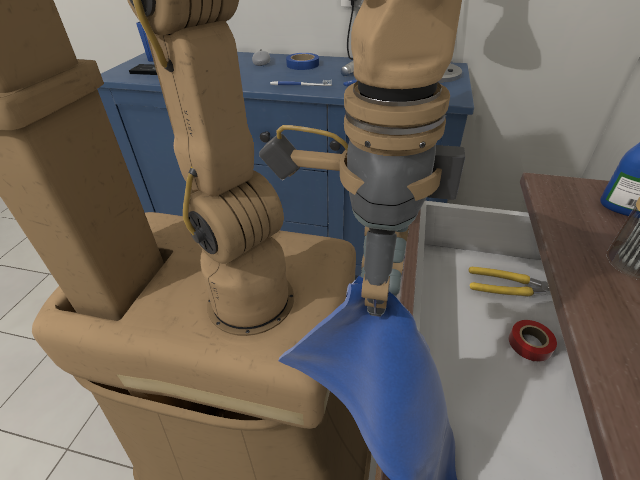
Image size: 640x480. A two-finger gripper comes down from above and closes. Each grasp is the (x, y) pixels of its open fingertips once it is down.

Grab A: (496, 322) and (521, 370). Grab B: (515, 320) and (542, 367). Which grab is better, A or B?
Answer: B

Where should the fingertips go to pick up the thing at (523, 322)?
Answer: [[503, 327], [559, 358]]

